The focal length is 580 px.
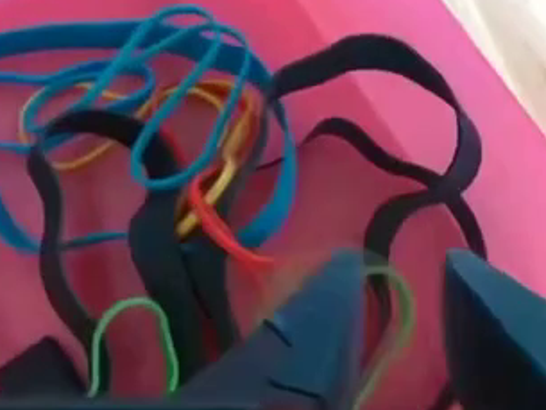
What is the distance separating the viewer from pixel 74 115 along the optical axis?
21.9 cm

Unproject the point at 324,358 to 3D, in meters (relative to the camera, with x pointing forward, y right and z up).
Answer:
(0.066, 0.006, -0.017)

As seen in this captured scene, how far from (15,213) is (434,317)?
0.16 meters

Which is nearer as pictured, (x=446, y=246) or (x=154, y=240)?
(x=154, y=240)

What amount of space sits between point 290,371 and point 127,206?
0.17m

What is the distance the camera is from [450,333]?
0.10 metres

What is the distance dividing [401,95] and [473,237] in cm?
6.3

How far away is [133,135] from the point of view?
22.1 cm

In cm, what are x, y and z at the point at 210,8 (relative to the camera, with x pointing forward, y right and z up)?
(25.5, -2.6, 8.5)

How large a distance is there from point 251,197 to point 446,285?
0.410 feet

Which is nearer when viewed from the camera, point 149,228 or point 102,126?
point 149,228

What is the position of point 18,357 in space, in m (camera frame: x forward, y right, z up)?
(0.204, -0.081, -0.049)

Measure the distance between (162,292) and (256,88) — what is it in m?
0.08

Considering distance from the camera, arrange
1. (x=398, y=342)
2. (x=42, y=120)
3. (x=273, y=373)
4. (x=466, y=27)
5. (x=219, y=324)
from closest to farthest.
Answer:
1. (x=273, y=373)
2. (x=219, y=324)
3. (x=398, y=342)
4. (x=42, y=120)
5. (x=466, y=27)

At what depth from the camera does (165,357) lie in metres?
0.19

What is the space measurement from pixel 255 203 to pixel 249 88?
43 mm

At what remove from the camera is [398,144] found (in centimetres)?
23.3

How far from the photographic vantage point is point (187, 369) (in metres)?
0.19

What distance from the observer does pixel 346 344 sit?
0.235ft

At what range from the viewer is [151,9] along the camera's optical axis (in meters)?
0.26

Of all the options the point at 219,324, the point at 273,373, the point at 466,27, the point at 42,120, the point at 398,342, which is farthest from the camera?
the point at 466,27

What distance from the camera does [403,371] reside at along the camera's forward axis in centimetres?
20.9

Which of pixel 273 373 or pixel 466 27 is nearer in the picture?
pixel 273 373
